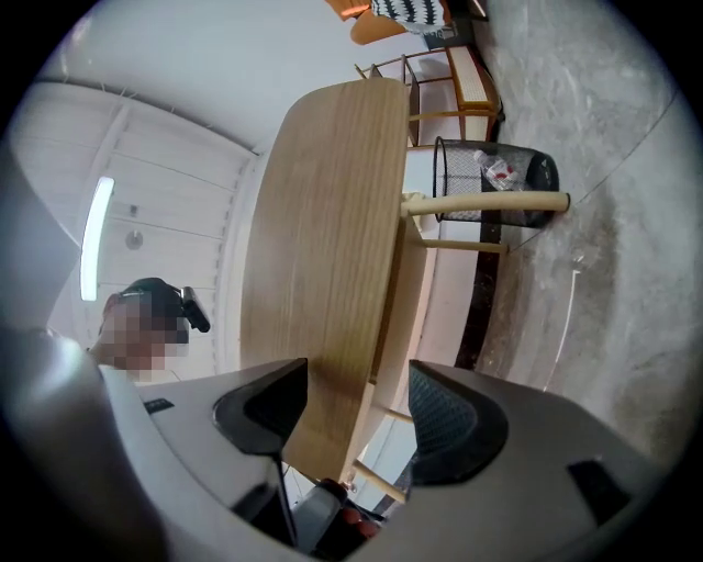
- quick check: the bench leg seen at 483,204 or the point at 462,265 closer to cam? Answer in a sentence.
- The bench leg seen at 483,204 is closest.
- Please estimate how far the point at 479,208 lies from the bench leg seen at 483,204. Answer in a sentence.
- I get 11mm.
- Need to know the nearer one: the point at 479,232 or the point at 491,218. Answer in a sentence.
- The point at 491,218 is closer to the camera.
